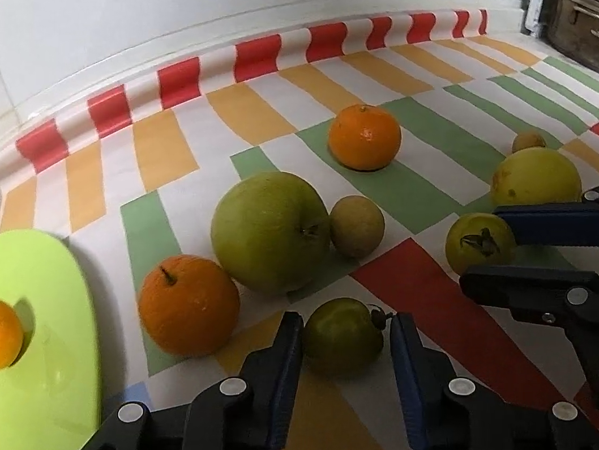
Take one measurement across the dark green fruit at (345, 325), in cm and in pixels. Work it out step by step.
True size ≈ 2.9 cm
Edge pixels: (339, 378), (349, 297)
Size in pixels = √((349 − 339)² + (378 − 297)²) = 82 px
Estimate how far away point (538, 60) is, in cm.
35.4
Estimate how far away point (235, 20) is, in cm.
26.3
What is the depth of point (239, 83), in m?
0.286
